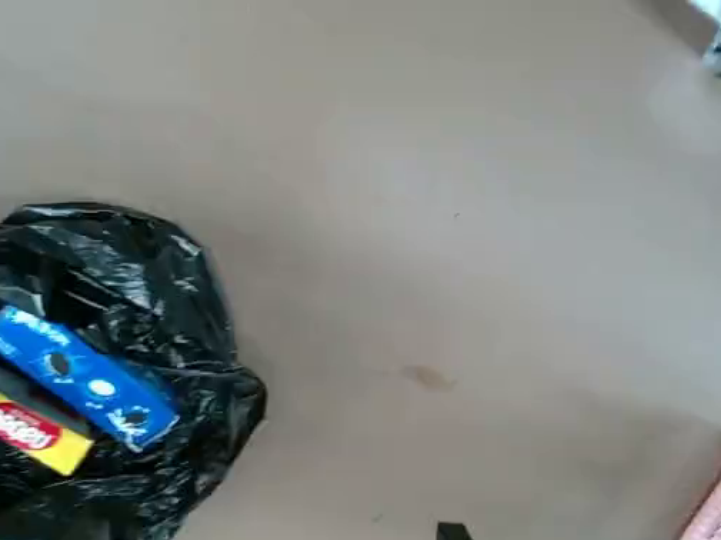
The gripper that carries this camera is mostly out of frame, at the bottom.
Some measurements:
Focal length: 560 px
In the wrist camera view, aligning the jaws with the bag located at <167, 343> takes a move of 11.2 centimetres left and 1.7 centimetres up.
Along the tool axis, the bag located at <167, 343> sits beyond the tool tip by 31.1 centimetres.
